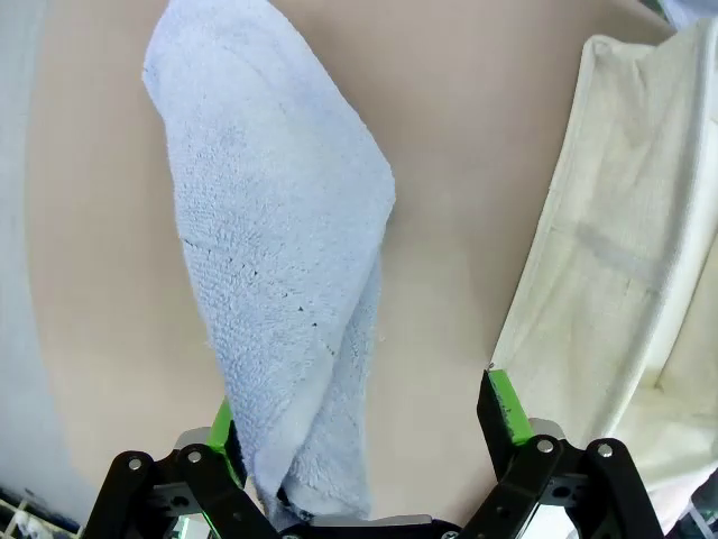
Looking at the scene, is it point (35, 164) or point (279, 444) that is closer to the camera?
point (279, 444)

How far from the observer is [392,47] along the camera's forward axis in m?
0.216

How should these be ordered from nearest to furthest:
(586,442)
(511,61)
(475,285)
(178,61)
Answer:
(178,61), (586,442), (511,61), (475,285)

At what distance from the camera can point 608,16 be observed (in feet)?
0.668

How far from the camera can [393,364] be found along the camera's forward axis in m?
0.302

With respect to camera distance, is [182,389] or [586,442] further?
[182,389]

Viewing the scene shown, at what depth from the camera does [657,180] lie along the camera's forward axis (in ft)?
0.497

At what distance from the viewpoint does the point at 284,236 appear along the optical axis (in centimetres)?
12.7

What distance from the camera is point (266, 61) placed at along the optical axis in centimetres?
15.6

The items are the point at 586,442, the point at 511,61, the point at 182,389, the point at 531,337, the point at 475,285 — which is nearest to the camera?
the point at 586,442

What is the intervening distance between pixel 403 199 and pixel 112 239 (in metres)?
0.205

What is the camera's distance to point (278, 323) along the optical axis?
0.384 feet

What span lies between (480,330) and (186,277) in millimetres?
217

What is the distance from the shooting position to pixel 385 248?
0.872 feet

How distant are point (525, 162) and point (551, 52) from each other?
78 millimetres

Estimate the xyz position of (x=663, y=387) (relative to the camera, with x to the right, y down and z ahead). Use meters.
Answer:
(0.314, 0.116, 0.321)

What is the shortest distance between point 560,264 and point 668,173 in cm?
10.0

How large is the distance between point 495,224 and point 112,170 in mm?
263

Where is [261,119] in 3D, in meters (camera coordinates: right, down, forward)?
(-0.036, -0.058, 0.143)

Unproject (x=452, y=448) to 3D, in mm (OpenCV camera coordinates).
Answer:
(87, 160, 344)

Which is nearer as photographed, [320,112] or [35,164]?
[320,112]

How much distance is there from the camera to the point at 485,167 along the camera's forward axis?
0.810 ft

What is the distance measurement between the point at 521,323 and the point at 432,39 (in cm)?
19.8
